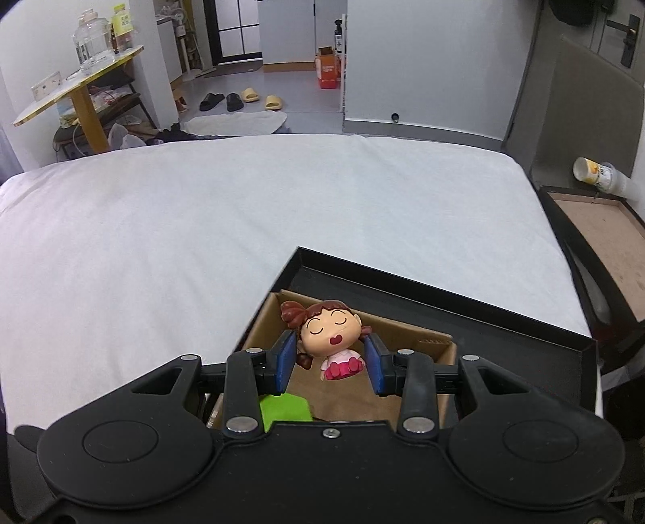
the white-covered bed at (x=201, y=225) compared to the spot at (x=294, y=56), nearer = the white-covered bed at (x=201, y=225)
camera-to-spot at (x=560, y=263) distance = 0.387 meters
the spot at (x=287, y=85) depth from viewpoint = 2.004 meters
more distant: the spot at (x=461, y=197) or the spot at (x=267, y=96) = the spot at (x=267, y=96)
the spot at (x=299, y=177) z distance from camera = 0.514 meters
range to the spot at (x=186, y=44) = 2.177 meters
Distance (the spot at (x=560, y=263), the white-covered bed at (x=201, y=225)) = 0.589 meters
